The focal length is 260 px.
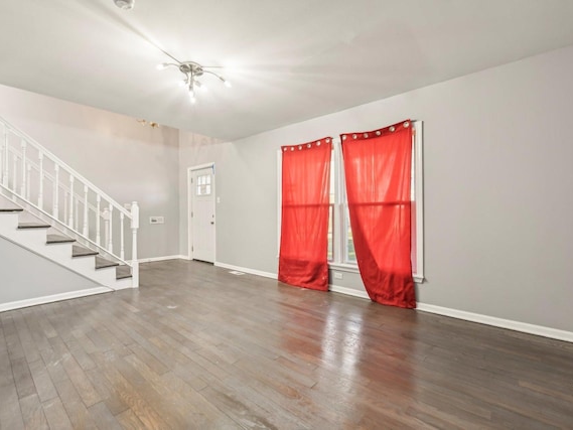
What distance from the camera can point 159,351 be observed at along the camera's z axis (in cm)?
212

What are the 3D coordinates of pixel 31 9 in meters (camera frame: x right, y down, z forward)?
(-1.83, -1.47, 1.91)

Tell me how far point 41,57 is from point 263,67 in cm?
206

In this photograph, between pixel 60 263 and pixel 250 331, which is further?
pixel 60 263

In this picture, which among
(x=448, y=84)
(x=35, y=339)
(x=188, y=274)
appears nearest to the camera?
(x=35, y=339)

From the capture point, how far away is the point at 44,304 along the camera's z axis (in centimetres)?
324

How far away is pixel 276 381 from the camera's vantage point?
1.75m

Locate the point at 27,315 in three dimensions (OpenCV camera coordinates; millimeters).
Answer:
(-2807, 1093, 2879)

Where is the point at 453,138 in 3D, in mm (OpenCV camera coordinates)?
(1814, -830, 2855)

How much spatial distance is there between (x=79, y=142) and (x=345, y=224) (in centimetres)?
524

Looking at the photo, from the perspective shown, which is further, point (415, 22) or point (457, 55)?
point (457, 55)

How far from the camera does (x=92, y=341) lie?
89.6 inches

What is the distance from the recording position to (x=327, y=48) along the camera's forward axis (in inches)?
91.8

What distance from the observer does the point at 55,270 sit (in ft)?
11.0

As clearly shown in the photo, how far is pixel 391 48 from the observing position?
2325mm

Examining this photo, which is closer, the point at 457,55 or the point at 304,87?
the point at 457,55

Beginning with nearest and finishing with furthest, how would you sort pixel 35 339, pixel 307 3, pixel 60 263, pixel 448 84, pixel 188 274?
pixel 307 3 → pixel 35 339 → pixel 448 84 → pixel 60 263 → pixel 188 274

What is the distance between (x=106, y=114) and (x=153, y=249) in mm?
3017

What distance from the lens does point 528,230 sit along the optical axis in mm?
2456

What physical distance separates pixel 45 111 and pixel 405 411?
6.66m

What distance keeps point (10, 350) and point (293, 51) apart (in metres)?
3.43

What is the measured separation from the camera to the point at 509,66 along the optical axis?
2545 mm

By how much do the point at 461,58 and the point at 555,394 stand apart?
271cm
